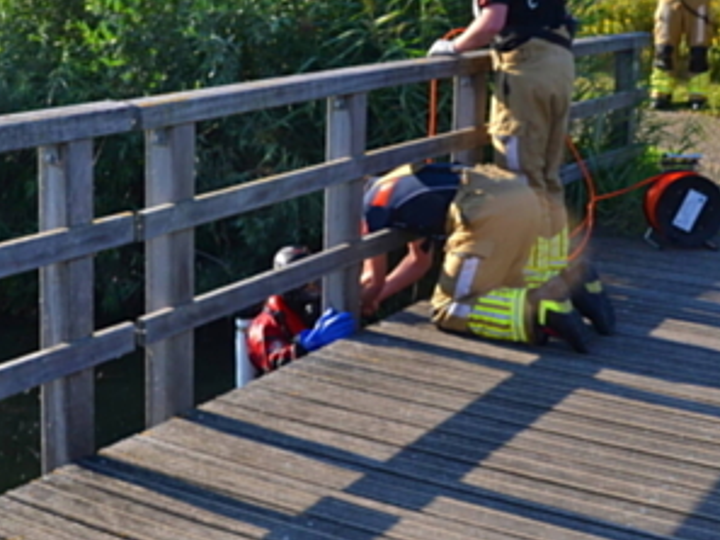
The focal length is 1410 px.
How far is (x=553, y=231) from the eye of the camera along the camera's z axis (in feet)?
21.8

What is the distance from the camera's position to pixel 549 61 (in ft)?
21.4

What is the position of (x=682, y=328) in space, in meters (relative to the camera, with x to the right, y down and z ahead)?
(1.48, 0.26, 6.60)

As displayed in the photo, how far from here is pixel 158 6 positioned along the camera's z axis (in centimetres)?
913

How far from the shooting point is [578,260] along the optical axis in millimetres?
7331

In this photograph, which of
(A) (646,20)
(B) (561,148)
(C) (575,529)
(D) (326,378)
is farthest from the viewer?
(A) (646,20)

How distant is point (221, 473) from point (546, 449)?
1144 millimetres

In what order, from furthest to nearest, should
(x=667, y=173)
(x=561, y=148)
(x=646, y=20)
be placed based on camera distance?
1. (x=646, y=20)
2. (x=667, y=173)
3. (x=561, y=148)

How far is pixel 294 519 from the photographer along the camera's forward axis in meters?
4.34

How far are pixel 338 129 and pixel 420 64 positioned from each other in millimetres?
633

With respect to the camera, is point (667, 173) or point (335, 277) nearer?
point (335, 277)

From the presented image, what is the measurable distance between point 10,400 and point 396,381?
13.4 ft

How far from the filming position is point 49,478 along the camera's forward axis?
4.60 meters

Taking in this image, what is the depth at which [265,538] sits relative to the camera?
420 cm

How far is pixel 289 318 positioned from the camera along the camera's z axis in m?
6.65

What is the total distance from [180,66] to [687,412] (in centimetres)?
470

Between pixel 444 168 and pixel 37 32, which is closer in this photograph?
pixel 444 168

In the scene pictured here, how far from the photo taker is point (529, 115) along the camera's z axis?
6.60m

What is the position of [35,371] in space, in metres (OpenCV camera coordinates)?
(-1.03, 0.32, 4.47)

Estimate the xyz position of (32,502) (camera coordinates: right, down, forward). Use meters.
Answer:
(-1.02, 0.72, 4.42)

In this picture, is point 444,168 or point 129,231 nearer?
point 129,231

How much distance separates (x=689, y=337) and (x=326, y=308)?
1638 millimetres

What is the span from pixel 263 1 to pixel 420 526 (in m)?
5.42
